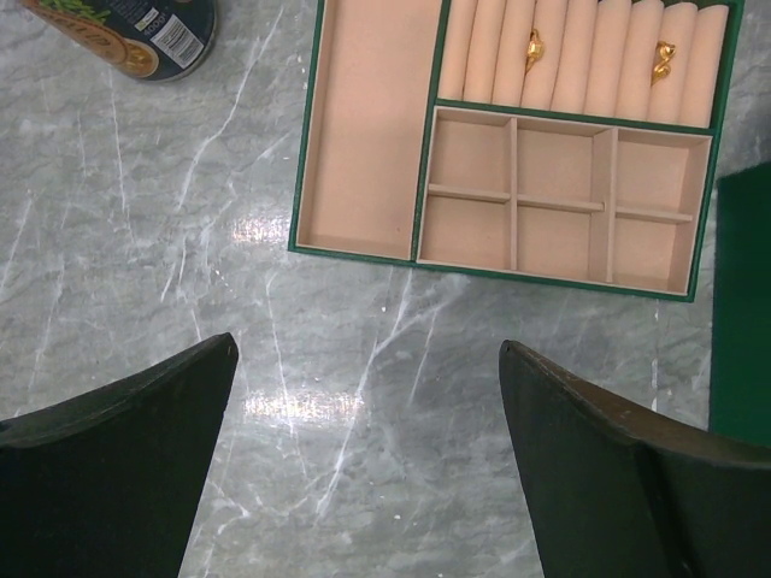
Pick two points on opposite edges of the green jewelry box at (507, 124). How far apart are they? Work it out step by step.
True size ~ 21.5 cm
Edges: (307, 99), (717, 151)
Size in pixels = sqrt((717 - 307)**2 + (151 - 99)**2) = 413 px
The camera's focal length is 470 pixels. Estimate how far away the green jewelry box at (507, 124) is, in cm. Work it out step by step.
Depth = focal length * true size / size in pixels = 470 * 21.5 / 413 = 24.5 cm
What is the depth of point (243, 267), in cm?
28.0
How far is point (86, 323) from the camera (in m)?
0.289
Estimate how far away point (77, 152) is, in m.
0.283
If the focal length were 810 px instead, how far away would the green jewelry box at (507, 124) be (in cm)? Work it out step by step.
Depth = focal length * true size / size in pixels = 810 * 21.5 / 413 = 42.2 cm
